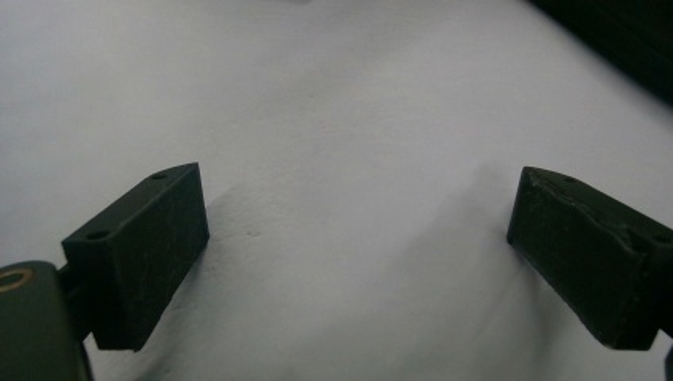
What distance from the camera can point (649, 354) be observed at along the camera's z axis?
0.083 m

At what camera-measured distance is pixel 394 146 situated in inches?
4.48

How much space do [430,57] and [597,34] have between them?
0.223ft

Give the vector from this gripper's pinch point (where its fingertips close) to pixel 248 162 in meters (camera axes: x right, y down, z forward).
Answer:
(-0.033, -0.004, 0.002)

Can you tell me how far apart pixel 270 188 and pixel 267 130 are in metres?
0.021

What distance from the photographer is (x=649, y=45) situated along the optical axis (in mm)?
124

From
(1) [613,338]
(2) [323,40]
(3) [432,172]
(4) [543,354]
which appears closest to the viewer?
(1) [613,338]

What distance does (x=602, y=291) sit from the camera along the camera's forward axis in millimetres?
63

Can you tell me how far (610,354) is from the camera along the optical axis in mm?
85

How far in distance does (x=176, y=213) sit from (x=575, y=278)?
8.5cm

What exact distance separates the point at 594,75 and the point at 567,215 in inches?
3.65

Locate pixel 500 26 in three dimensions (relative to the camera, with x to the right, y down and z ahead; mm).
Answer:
(67, -67, 140)

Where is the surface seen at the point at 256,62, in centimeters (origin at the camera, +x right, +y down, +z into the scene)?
(-3.0, -4.7, 12.7)

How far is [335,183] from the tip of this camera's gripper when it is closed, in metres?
0.006

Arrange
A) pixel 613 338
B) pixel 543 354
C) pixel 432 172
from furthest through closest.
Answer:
pixel 432 172, pixel 543 354, pixel 613 338

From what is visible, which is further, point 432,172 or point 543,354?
point 432,172

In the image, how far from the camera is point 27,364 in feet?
0.143

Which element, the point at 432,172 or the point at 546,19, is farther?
the point at 546,19

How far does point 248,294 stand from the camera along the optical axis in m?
0.093

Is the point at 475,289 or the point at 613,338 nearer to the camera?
the point at 613,338

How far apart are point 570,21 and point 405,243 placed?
121 millimetres

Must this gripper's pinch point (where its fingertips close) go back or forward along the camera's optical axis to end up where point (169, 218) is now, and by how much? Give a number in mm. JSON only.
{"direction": "back", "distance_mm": 34}

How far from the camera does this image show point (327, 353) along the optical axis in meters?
0.087

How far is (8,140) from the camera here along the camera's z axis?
0.363 ft

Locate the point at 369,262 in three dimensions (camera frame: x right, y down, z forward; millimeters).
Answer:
(9, 20, 97)

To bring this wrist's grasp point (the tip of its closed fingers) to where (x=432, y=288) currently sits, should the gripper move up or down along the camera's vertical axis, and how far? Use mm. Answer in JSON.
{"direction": "down", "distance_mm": 32}
